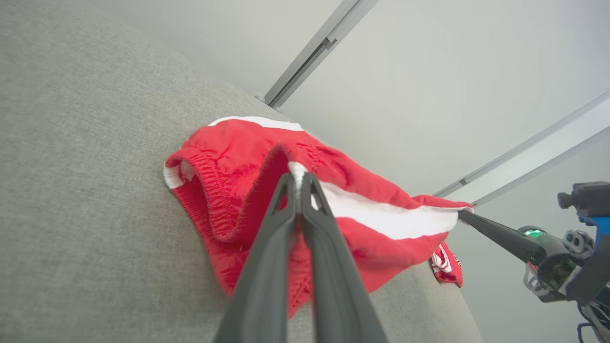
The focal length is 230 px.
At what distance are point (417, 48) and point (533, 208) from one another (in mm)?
1192

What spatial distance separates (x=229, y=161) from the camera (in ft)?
0.69

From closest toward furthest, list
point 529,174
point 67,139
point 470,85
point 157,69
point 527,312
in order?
point 67,139, point 157,69, point 470,85, point 527,312, point 529,174

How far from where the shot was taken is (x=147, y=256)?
149 mm

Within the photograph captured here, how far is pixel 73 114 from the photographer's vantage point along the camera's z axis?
17.0cm

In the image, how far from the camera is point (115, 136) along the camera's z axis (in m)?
0.18

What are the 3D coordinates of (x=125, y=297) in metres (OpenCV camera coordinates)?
(-0.104, 0.078, 0.130)

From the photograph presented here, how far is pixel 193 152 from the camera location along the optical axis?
18.8cm

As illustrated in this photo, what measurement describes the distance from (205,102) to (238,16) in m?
0.39

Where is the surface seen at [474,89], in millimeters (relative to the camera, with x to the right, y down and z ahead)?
(618, -267, 839)

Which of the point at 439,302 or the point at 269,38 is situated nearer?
the point at 439,302

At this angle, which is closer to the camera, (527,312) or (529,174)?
(527,312)

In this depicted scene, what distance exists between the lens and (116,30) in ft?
0.90

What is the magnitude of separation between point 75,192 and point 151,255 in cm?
6.2

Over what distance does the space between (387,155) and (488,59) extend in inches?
18.88

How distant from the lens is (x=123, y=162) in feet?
0.57

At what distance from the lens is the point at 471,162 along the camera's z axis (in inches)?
46.12
